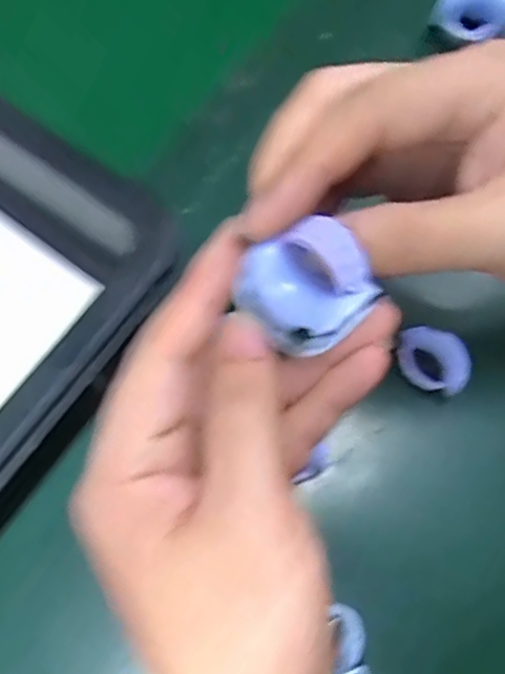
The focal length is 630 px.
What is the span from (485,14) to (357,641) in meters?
0.34

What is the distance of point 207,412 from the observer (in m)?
0.18

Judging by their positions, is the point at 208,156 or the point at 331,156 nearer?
the point at 331,156

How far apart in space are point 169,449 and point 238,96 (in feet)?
0.83

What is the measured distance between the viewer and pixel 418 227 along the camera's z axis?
204mm

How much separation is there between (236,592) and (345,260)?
0.10m

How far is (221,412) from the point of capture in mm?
185

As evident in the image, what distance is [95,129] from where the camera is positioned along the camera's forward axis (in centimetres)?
126.7

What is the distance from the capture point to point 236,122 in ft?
1.21

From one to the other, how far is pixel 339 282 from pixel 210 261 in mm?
41

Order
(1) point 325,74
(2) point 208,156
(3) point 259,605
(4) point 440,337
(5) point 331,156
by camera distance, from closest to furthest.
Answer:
(3) point 259,605, (5) point 331,156, (1) point 325,74, (4) point 440,337, (2) point 208,156

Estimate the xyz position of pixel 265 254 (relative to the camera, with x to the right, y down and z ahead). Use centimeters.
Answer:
(0.4, -2.6, 20.1)

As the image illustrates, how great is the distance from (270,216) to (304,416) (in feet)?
0.22

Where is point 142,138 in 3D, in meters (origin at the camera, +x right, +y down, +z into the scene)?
(-0.225, -0.403, 1.309)

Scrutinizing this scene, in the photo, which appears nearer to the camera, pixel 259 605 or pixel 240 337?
pixel 259 605

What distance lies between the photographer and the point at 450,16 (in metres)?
0.37

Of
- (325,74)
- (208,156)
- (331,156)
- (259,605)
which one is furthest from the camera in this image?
(208,156)

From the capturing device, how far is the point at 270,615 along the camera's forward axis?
0.16m

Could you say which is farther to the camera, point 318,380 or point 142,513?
point 318,380

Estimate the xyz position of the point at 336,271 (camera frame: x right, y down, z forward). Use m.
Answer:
(0.026, -0.020, 0.196)

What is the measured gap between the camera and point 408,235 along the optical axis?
0.21 meters

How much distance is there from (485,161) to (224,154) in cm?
19.0

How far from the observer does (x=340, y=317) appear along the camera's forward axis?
200mm
